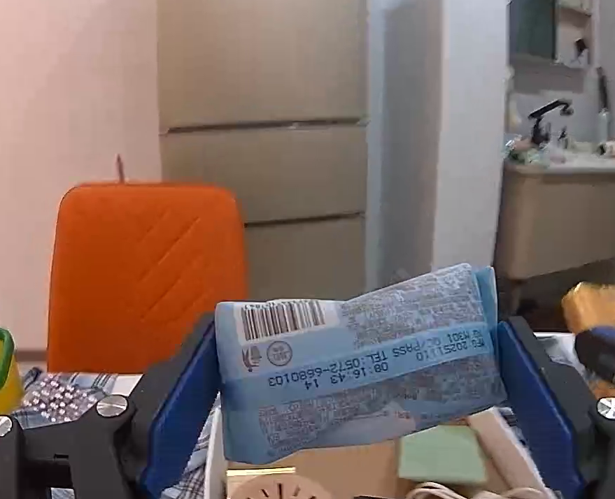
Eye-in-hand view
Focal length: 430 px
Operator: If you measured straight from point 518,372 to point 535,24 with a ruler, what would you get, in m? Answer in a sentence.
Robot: The actual distance between point 518,372 and point 535,24 is close to 1.973 m.
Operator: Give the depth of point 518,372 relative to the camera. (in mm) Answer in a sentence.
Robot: Point 518,372 has a depth from the camera of 86 mm.
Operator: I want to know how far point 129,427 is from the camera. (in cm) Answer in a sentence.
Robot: The camera sees point 129,427 at a depth of 7.0 cm.
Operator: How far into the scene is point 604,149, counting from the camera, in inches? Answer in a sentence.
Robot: The estimated depth of point 604,149 from the camera is 62.3 in.
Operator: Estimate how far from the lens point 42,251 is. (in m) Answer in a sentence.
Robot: Seen from the camera, point 42,251 lies at a depth of 1.484 m.
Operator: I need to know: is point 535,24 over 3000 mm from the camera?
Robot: nope
